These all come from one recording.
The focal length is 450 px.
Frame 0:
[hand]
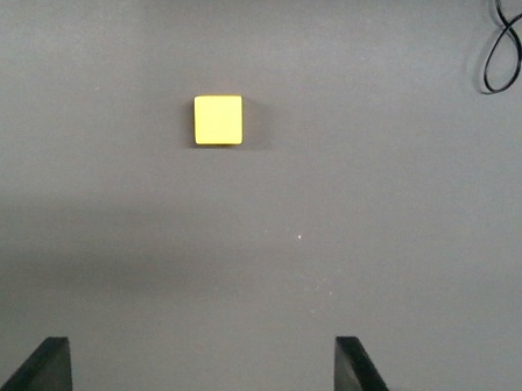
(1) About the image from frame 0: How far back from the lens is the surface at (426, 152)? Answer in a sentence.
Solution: The distance from the camera to the surface at (426, 152) is 54.2 cm.
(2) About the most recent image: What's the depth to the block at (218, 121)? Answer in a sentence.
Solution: The image puts the block at (218, 121) at a depth of 46.9 cm.
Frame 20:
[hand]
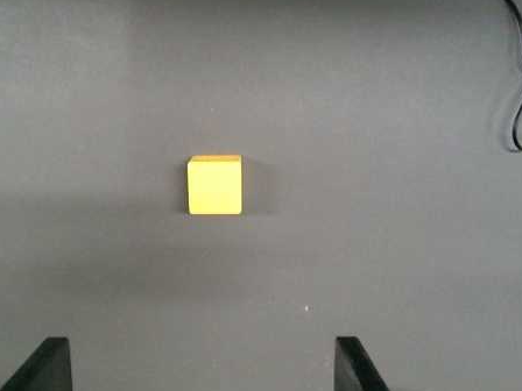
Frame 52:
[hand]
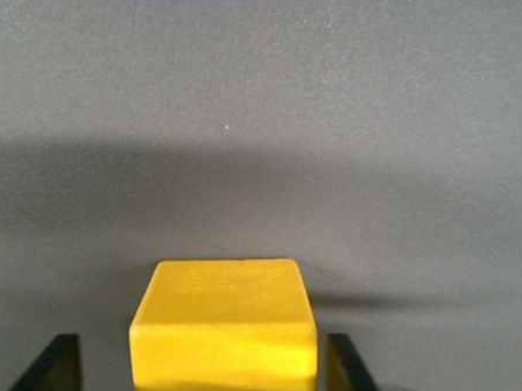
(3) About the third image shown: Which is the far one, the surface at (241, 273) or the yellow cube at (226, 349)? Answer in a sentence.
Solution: Of the surface at (241, 273) and the yellow cube at (226, 349), the one with the larger depth is the surface at (241, 273).
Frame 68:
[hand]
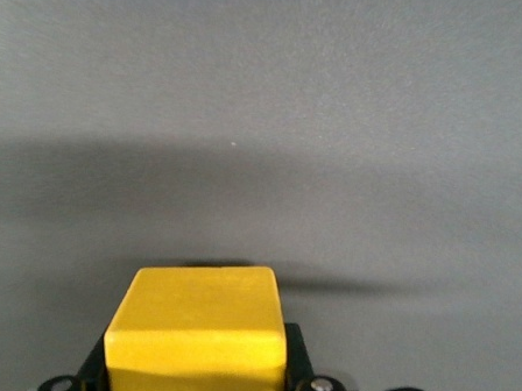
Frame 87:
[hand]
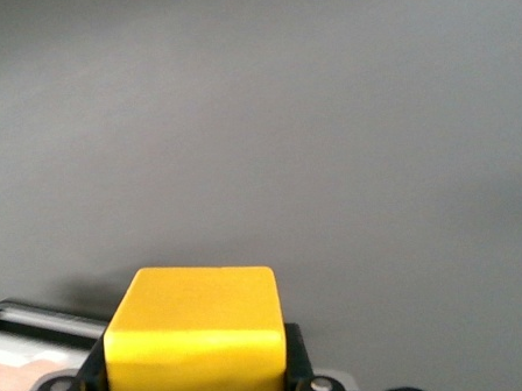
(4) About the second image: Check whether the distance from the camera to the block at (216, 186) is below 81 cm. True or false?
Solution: true
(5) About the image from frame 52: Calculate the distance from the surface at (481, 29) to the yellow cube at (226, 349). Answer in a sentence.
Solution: distance from the surface at (481, 29) to the yellow cube at (226, 349) is roughly 12.6 cm
